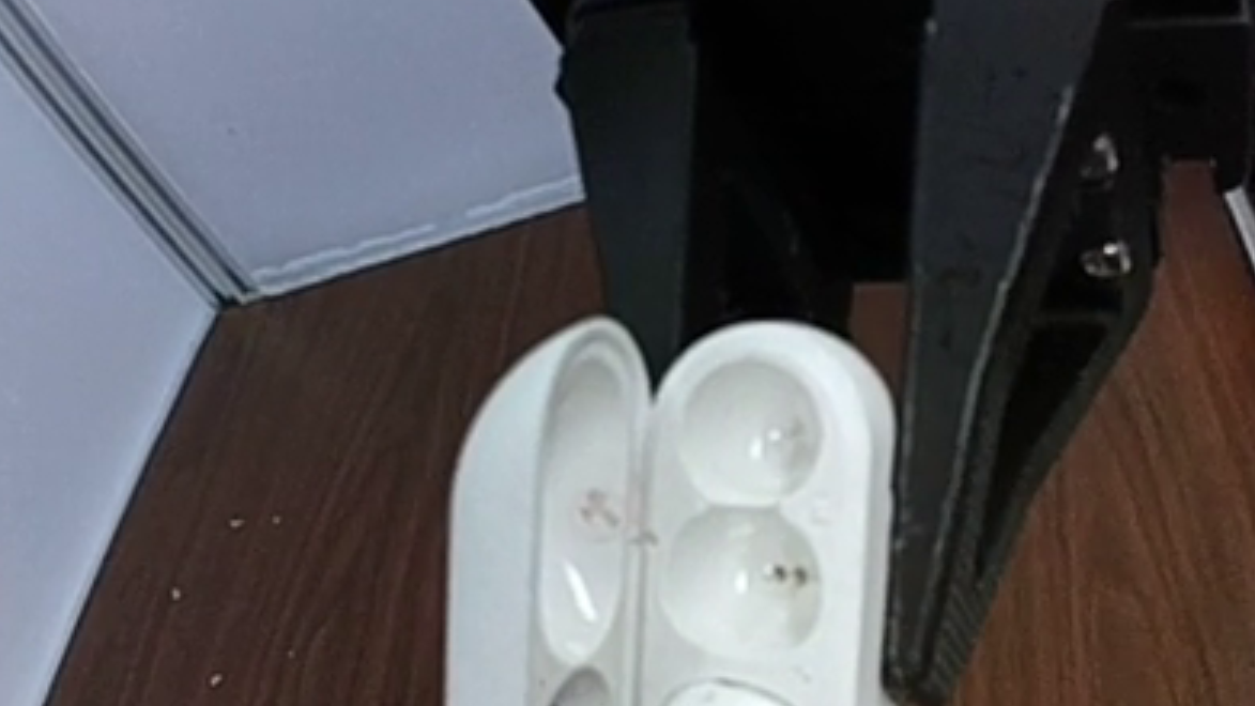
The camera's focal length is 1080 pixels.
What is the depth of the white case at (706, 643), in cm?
10.0
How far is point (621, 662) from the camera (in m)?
0.099
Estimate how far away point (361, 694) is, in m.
0.480
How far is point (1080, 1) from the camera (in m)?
0.106
